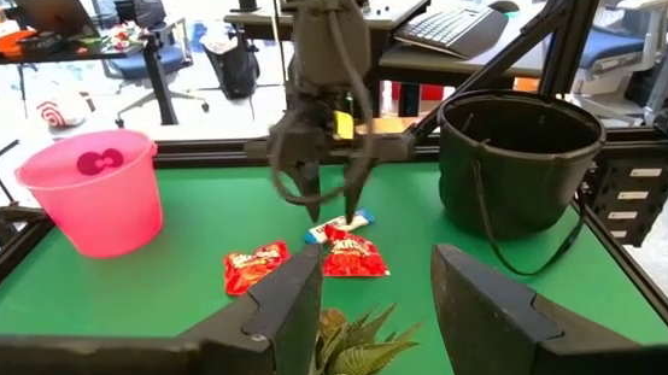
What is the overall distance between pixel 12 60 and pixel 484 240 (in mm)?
2088

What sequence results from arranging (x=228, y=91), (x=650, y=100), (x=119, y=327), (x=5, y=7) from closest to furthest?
(x=119, y=327), (x=5, y=7), (x=650, y=100), (x=228, y=91)

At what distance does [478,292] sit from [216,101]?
324.5cm

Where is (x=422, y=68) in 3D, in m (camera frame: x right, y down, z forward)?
(0.198, -0.268, 0.883)

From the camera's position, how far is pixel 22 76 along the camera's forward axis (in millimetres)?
3089

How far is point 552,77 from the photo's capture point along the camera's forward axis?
0.559 metres

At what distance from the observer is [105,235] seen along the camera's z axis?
1.496 feet

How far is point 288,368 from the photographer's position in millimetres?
72

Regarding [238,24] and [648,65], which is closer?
[238,24]

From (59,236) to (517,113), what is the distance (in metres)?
0.637

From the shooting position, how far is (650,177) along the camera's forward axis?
2.115 feet

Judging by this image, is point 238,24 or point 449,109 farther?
point 238,24

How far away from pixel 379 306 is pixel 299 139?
0.193 metres

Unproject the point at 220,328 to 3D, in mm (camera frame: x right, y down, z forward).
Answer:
(-18, 23, 62)

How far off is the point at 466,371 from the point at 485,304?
0.066 feet

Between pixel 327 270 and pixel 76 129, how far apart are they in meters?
3.112

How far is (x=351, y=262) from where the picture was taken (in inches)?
17.48

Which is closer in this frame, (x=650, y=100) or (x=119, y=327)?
(x=119, y=327)

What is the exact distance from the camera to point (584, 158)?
389 millimetres

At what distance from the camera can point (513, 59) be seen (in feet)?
1.812

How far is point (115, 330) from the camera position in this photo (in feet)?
1.270

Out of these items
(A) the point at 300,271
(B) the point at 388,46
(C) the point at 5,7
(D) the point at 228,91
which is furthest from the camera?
(D) the point at 228,91

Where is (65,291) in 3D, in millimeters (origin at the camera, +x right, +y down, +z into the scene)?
(-307, 119, 434)
